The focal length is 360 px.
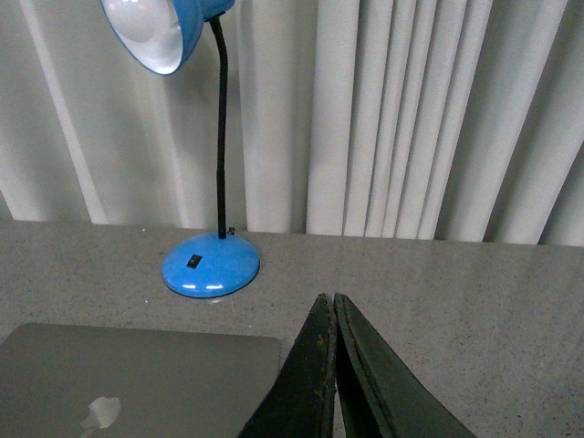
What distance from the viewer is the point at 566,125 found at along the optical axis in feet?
1.61

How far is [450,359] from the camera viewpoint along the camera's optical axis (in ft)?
1.32

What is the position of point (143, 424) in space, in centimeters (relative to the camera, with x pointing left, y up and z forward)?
(13.5, -18.3, 32.7)

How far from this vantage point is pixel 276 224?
0.62m

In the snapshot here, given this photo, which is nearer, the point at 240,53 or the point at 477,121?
the point at 240,53

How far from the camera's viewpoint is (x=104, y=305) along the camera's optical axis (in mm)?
466

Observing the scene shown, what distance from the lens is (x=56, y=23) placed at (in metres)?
0.47

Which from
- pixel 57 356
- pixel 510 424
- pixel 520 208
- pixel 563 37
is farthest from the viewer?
pixel 520 208

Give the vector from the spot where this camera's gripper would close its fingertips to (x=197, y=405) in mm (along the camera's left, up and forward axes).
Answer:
(98, -151, 243)

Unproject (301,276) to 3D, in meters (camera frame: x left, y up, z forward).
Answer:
(-0.013, -0.077, 0.523)

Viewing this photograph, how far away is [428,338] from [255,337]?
0.667 ft

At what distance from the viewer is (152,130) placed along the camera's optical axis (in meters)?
0.59

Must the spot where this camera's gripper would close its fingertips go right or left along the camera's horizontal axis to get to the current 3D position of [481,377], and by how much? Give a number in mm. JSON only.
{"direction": "right", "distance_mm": 192}

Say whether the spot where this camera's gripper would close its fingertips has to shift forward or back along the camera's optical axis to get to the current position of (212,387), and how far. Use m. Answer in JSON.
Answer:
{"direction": "forward", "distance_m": 0.260}

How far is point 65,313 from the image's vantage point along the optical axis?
1.484ft

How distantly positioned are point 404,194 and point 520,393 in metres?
0.31

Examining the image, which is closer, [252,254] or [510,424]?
[510,424]

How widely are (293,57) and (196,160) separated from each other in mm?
211

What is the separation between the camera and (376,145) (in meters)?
0.53

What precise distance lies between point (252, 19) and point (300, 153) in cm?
20.4

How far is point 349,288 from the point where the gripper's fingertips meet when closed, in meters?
0.41

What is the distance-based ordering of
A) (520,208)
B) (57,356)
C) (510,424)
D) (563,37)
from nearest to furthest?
(510,424), (57,356), (563,37), (520,208)

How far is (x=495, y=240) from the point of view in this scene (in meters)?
0.63

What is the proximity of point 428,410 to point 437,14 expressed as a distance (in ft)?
1.60

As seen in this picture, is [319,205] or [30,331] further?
[319,205]

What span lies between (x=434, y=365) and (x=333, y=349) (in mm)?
372

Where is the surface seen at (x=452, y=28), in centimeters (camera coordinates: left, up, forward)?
(-19.0, 23.2, 42.9)
